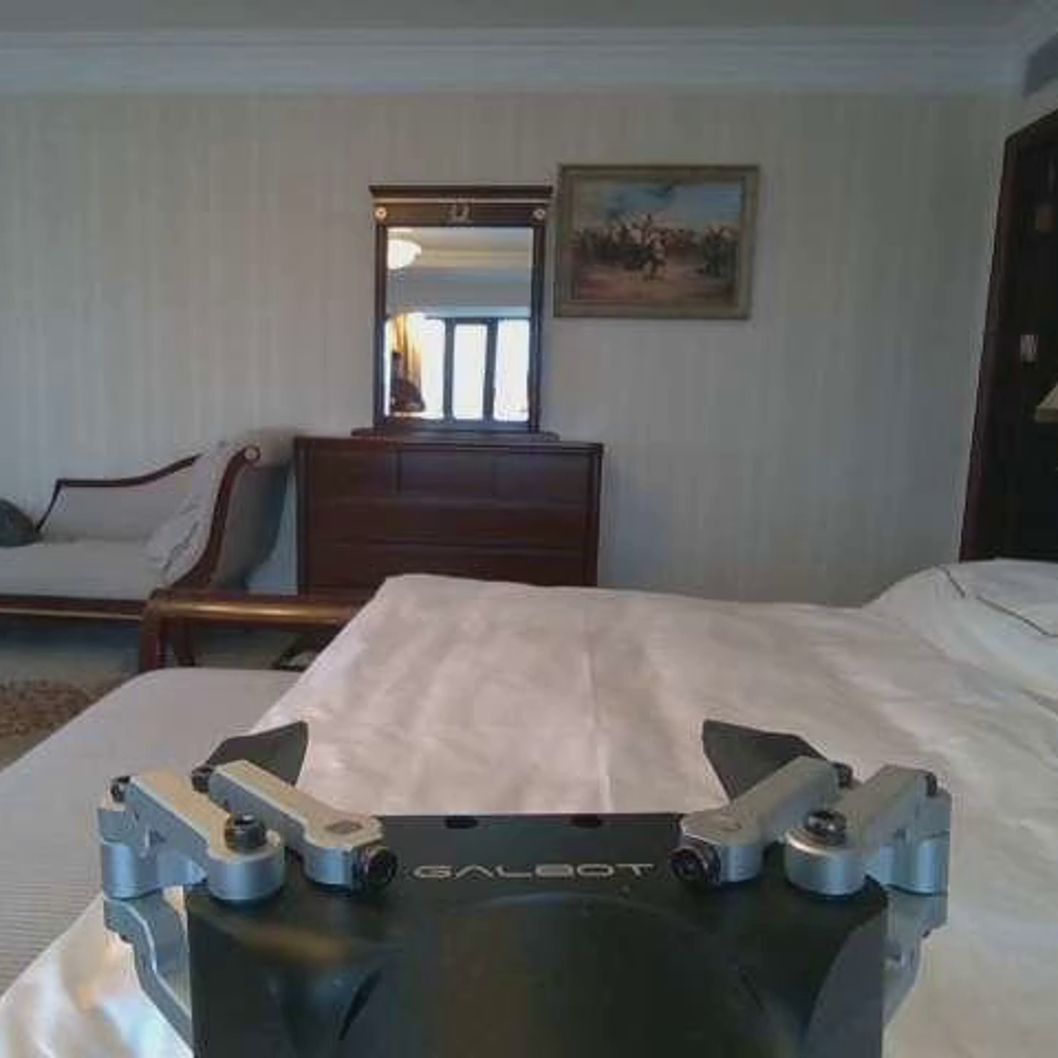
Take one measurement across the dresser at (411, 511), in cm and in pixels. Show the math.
Physical span ≈ 113.0 cm
Opposite edges: (299, 514), (599, 508)
Span in pixels = √((599 − 299)² + (514 − 508)²) = 300 px
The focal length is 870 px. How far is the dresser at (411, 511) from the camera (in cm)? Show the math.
Depth = focal length × physical span ÷ span in pixels = 870 × 113.0 ÷ 300 = 327.7 cm
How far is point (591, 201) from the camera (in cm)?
352.6
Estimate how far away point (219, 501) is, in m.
3.044
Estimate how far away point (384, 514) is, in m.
3.294
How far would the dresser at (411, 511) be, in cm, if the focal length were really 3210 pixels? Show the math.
Depth = focal length × physical span ÷ span in pixels = 3210 × 113.0 ÷ 300 = 1209.1 cm
